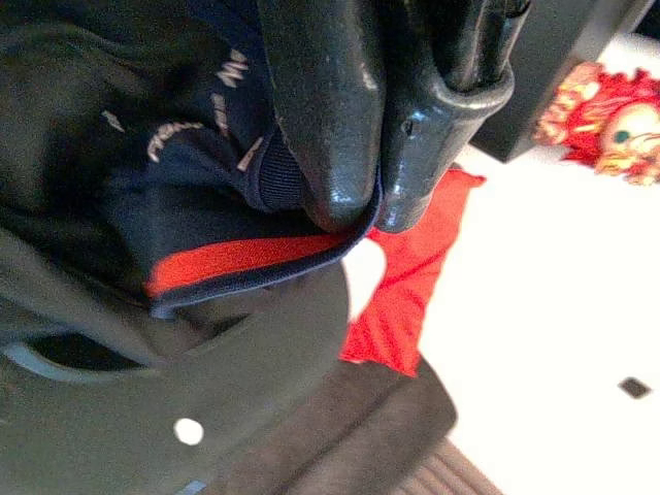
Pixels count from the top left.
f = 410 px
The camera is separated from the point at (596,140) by 38.0 inches.
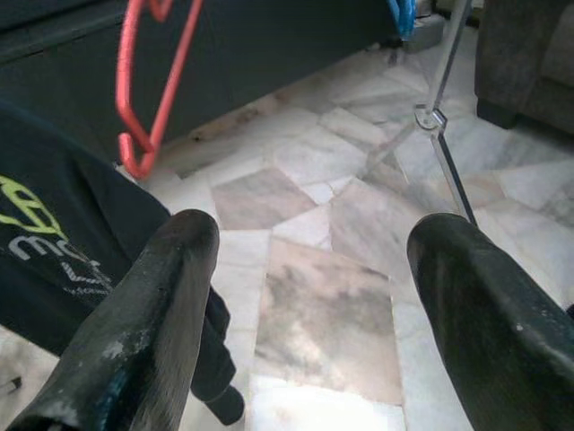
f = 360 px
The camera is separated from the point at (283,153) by 45.7 inches.
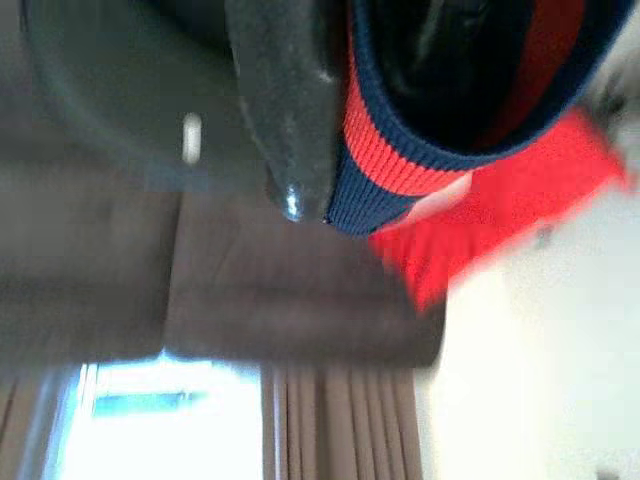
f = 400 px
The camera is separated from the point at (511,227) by 34.3 inches.
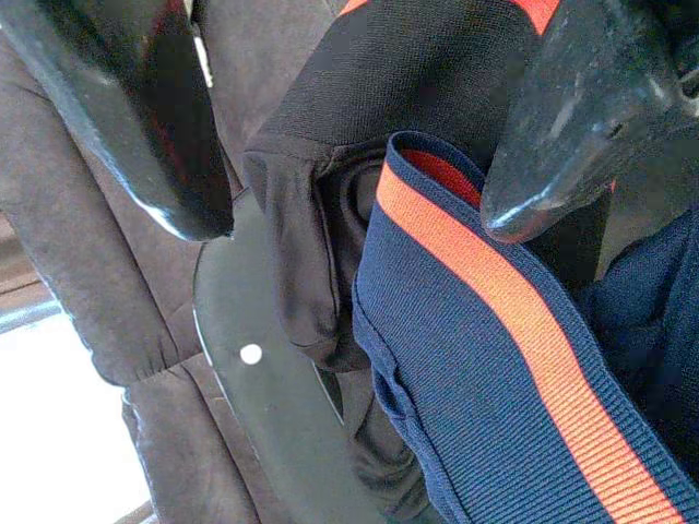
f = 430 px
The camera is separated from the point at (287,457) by 15.8 inches.
